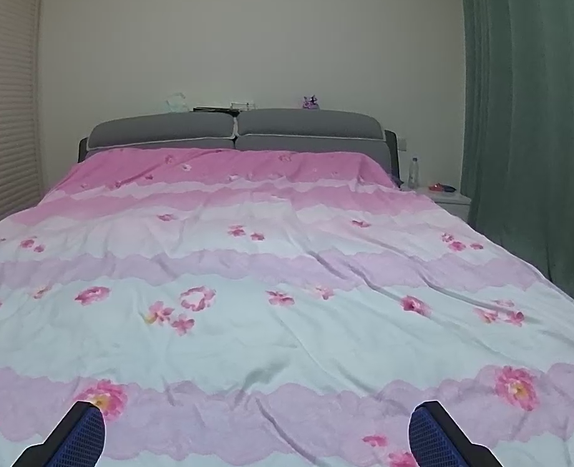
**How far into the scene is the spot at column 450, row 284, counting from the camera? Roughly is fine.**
Somewhere near 0.73m.

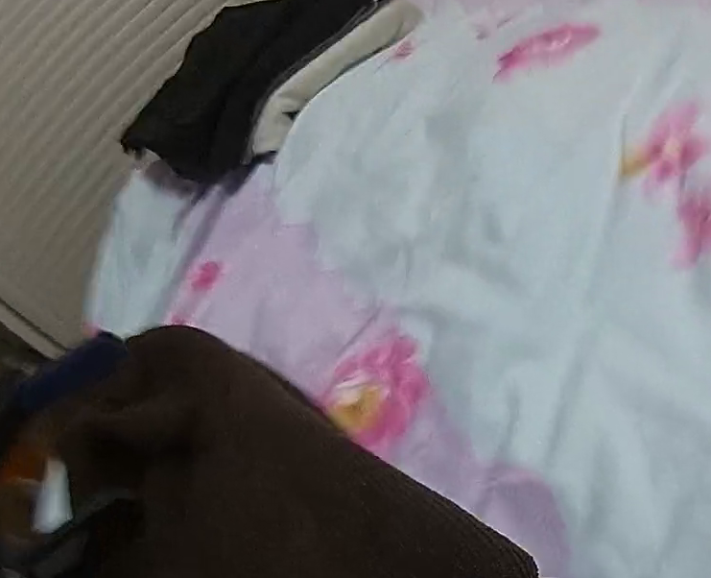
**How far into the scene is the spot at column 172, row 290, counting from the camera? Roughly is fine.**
Somewhere near 0.54m.

